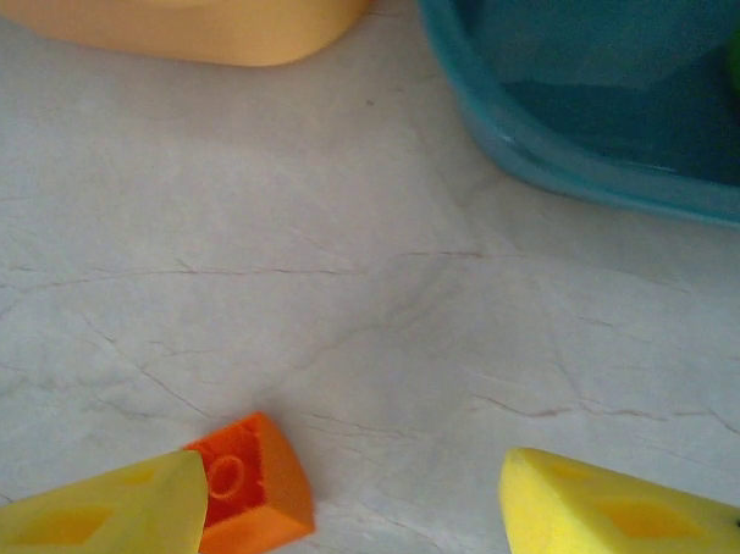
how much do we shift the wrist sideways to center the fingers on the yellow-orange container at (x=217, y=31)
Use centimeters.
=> left by 3.3
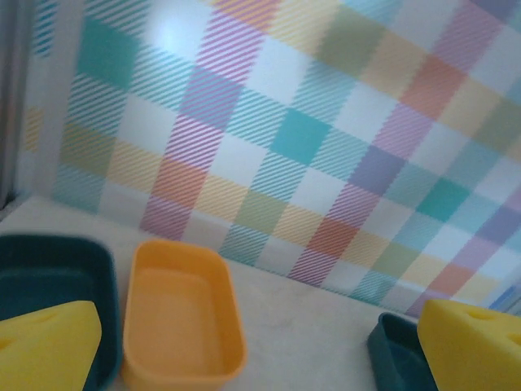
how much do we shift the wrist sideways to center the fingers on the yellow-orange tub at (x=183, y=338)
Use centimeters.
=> left by 10.9
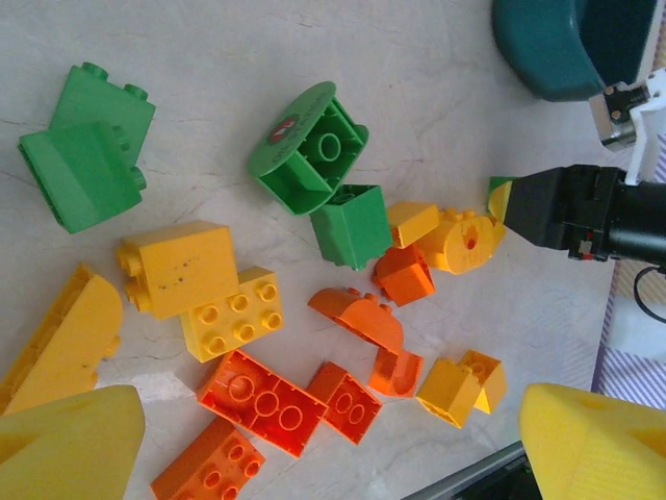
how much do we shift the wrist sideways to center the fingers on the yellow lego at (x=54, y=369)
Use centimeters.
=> left by 9.8
